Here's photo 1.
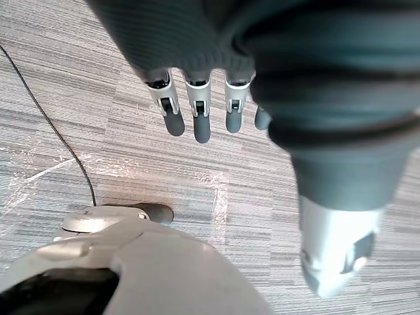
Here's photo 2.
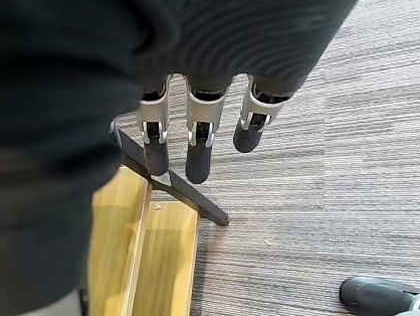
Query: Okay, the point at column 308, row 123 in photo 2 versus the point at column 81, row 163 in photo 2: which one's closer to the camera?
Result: point at column 81, row 163 in photo 2
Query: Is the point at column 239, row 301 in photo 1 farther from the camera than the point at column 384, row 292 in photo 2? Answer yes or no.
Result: No
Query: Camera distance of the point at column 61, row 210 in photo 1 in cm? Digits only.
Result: 46.6
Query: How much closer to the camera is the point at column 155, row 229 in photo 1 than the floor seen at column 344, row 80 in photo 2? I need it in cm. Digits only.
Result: 51.3
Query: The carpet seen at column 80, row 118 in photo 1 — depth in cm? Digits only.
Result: 49.9
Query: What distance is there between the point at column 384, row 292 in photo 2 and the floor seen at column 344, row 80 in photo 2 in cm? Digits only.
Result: 39.8
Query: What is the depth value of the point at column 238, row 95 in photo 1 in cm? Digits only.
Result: 14.2
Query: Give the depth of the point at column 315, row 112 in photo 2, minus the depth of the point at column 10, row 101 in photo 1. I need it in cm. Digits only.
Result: 19.2
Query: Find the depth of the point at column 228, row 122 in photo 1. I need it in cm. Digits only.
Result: 17.2
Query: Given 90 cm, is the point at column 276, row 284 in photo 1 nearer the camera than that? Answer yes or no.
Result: Yes
